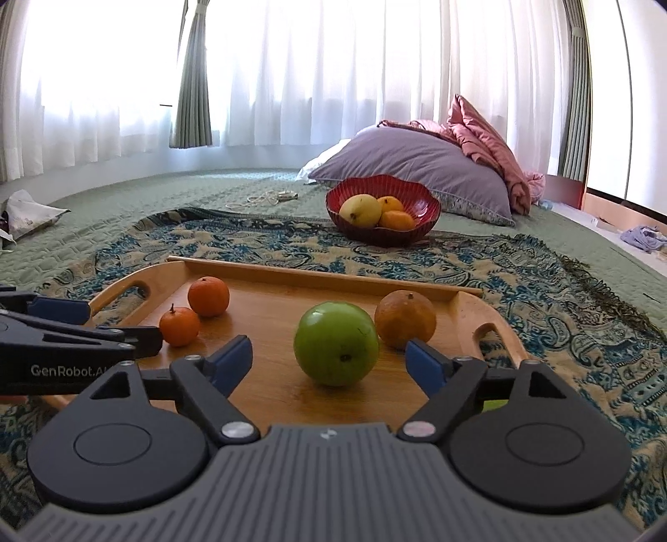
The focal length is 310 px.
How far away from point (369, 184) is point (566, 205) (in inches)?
55.58

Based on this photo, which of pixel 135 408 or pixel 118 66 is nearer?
pixel 135 408

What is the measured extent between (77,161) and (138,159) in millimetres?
449

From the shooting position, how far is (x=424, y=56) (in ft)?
4.263

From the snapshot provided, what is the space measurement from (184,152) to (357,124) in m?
1.061

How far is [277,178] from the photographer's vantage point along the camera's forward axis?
1279 mm

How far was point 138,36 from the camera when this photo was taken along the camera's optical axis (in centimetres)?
104.2

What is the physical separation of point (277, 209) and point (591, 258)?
2.522ft

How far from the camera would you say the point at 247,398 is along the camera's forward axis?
191mm

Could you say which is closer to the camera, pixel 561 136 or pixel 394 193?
pixel 394 193

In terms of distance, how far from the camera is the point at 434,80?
4.405 feet

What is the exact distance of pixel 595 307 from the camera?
0.323m

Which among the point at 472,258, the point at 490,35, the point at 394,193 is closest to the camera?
the point at 472,258

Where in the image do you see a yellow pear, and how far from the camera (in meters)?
[360,209], 0.522 meters

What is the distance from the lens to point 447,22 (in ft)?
3.903

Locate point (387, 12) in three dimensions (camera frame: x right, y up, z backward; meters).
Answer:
(0.312, 1.351, -1.232)

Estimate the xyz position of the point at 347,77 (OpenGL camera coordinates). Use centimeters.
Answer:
(9.3, 99.3, -143.4)

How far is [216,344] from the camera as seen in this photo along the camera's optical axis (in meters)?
0.241
